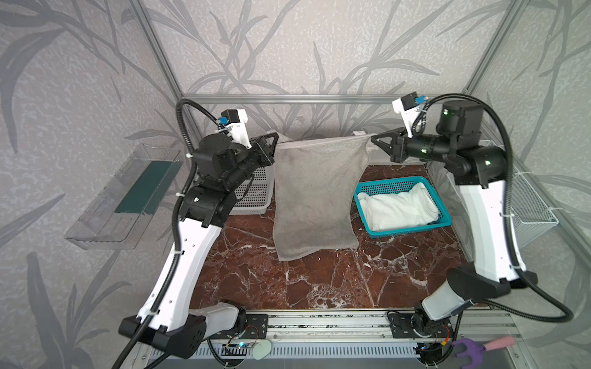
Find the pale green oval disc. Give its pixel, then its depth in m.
(261, 350), 0.702 m
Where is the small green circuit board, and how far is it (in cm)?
(241, 345), 72.6 cm
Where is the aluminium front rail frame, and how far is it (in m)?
(299, 339), 0.741 m
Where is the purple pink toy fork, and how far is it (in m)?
(475, 349), 0.712 m
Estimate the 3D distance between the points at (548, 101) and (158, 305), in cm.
107.5
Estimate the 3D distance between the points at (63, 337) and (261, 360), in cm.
49.1
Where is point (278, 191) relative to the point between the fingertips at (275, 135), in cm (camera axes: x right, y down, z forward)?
-2.1, 15.4, 19.4
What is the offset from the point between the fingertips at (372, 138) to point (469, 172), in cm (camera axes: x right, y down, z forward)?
12.4, 10.2, -19.1
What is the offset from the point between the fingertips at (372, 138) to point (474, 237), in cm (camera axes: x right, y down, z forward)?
15.6, 22.6, -15.9
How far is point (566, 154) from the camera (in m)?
0.610
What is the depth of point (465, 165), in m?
0.408
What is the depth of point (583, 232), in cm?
56.8
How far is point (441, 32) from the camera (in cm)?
80.6
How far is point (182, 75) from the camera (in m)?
0.904
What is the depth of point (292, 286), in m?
0.846
